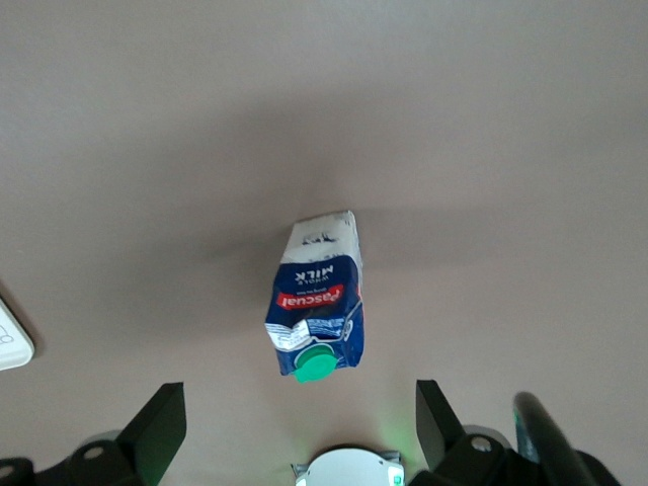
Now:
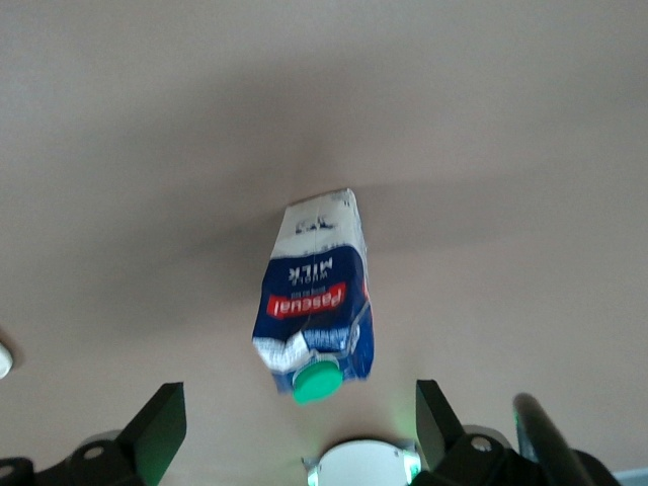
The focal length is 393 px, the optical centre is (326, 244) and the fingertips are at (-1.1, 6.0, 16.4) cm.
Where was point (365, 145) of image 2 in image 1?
[365, 174]
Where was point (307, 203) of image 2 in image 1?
[312, 220]
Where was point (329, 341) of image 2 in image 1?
[327, 329]
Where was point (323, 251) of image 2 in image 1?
[325, 259]
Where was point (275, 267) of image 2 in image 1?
[284, 270]
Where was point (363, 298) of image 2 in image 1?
[357, 297]
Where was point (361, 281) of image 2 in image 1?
[356, 285]
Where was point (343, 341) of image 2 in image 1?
[339, 329]
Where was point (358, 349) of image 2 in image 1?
[351, 341]
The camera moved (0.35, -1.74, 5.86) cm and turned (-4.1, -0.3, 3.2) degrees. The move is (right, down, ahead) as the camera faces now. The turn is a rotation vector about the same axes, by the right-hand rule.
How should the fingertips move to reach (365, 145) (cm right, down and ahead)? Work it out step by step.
Match in image 1: (365, 174)
Lens distortion: small
Without the rotation = (365, 174) rotated by (4.1, 0.3, -3.2) degrees = (363, 142)
Disparity in y = 142 - 145 = -3 px, too small to triangulate
Estimated depth ≈ 37.9 cm
Right of the camera = (x - centre x) · depth / focal length = (365 - 326) · 37.9 / 393 = 3.8 cm
Down from the camera = (y - centre y) · depth / focal length = (145 - 244) · 37.9 / 393 = -9.5 cm
Offset = (right, down, depth) - fingertips = (3.8, -9.5, 37.9) - (-1.1, 6.0, 16.4) = (4.9, -15.5, 21.5) cm
Is that point where the fingertips would close? no
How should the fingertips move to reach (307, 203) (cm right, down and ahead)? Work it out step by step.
Match in image 1: (312, 220)
Lens distortion: small, but the point shifts too little to triangulate reliably
Estimated depth ≈ 39.7 cm
Right of the camera = (x - centre x) · depth / focal length = (307 - 326) · 39.7 / 393 = -1.9 cm
Down from the camera = (y - centre y) · depth / focal length = (203 - 244) · 39.7 / 393 = -4.1 cm
Offset = (right, down, depth) - fingertips = (-1.9, -4.1, 39.7) - (-1.1, 6.0, 16.4) = (-0.8, -10.1, 23.3) cm
Is that point where the fingertips would close? no
